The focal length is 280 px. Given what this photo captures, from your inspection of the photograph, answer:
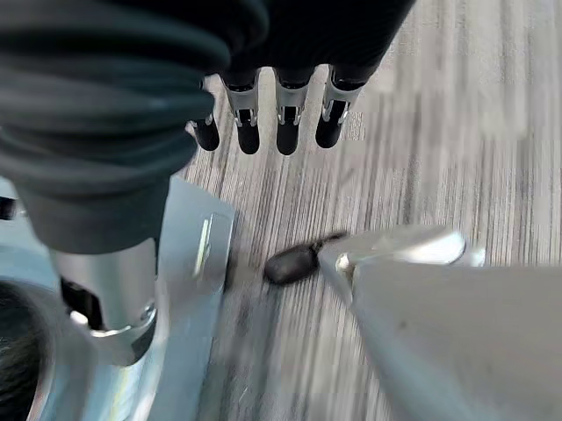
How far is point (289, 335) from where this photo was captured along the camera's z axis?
52.9cm

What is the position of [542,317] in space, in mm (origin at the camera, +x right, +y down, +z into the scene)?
(66, 23, 66)

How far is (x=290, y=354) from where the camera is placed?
0.523 metres

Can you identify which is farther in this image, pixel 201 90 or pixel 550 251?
pixel 550 251

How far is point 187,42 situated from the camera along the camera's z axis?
0.148 ft

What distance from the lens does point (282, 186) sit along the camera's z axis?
0.579 meters

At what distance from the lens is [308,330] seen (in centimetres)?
52.2

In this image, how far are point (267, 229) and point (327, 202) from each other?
0.133 m

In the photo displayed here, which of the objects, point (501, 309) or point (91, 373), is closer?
point (501, 309)

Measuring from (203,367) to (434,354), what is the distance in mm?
526

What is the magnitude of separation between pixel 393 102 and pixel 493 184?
0.798ft

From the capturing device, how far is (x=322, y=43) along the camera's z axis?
0.061 metres

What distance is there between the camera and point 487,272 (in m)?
0.091

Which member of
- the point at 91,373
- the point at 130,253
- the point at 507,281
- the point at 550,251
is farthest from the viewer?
the point at 550,251

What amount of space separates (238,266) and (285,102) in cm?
47.9

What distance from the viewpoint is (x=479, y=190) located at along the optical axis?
0.512 metres

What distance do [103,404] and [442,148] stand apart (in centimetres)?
64.8

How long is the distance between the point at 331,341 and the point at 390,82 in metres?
0.532

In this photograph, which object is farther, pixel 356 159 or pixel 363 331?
pixel 356 159

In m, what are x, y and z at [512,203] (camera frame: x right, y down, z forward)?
(0.441, -0.035, 0.498)

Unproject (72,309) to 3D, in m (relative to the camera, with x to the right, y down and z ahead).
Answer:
(-0.045, 0.020, 0.064)

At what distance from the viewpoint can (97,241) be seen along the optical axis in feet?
0.174

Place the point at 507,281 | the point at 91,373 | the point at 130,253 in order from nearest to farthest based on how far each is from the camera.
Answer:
the point at 130,253 < the point at 507,281 < the point at 91,373
